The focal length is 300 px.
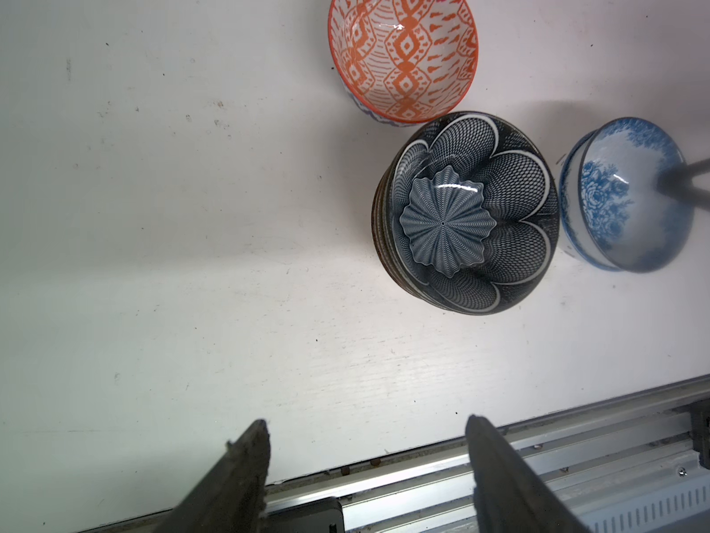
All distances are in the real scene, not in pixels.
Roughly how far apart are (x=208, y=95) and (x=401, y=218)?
19.1cm

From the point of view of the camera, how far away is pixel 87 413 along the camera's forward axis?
0.799 feet

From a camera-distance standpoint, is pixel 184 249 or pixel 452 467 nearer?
pixel 184 249

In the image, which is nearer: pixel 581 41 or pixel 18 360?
pixel 18 360

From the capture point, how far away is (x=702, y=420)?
31.7 cm

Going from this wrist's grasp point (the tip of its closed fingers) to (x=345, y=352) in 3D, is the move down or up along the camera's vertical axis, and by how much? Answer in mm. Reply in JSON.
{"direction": "down", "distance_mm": 23}

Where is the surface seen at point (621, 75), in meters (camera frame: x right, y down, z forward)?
(0.296, -0.198, 0.311)

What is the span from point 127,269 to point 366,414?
0.228 m

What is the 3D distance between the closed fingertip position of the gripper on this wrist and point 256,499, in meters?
0.037

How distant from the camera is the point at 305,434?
266 millimetres

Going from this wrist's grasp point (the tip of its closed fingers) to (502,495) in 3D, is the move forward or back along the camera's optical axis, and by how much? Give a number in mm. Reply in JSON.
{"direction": "back", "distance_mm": 23}

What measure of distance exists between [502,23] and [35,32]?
39.8cm

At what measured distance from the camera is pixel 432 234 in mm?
216

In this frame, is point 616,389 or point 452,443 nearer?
point 452,443

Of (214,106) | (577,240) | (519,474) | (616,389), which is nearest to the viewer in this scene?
(519,474)

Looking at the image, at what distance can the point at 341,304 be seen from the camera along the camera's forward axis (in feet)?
0.885

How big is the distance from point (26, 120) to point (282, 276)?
0.704 ft

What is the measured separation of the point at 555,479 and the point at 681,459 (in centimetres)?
16.7

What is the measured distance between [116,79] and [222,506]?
0.991ft

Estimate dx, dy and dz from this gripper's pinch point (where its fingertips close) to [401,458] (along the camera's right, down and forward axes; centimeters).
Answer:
(3.9, 11.8, 18.3)

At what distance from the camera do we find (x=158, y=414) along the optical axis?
0.250 m

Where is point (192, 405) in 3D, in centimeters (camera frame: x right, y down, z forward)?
(-13.2, 10.6, 25.4)

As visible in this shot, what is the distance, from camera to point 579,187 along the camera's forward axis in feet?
0.729

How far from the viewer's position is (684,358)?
32.5 centimetres

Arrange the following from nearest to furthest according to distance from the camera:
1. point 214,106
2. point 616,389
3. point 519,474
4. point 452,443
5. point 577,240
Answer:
point 519,474 → point 577,240 → point 214,106 → point 452,443 → point 616,389

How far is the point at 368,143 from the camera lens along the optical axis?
0.272m

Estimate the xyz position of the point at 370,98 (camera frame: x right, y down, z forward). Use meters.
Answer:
(0.014, -0.136, 0.258)
